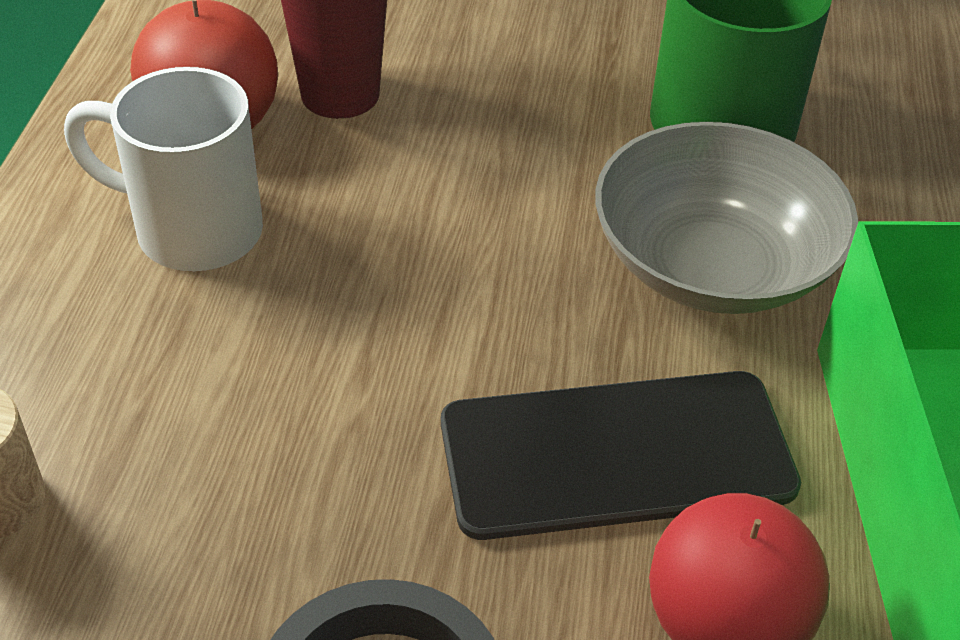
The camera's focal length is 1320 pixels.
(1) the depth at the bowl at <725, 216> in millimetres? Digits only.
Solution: 727
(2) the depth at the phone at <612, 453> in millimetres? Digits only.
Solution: 609
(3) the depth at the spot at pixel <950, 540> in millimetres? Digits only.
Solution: 496
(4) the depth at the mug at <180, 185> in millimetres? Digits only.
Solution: 650
